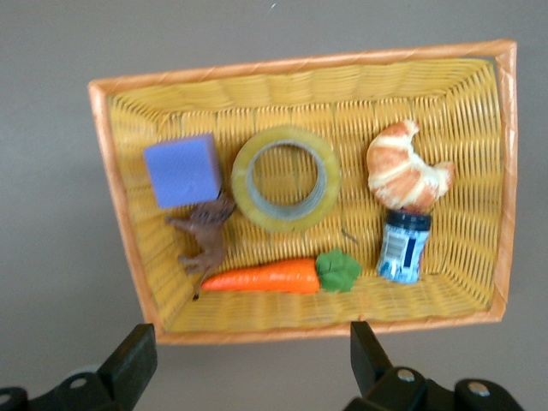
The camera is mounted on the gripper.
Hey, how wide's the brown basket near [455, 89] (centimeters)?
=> About 39.5 cm.
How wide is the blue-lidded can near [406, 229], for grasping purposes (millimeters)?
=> Roughly 43 mm.
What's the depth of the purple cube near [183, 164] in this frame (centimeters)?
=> Roughly 31.8 cm.
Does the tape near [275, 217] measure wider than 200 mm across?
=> No.
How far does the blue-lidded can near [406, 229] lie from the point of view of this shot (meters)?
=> It's about 0.354 m away.
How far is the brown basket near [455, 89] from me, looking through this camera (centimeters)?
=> Approximately 33.8 cm.
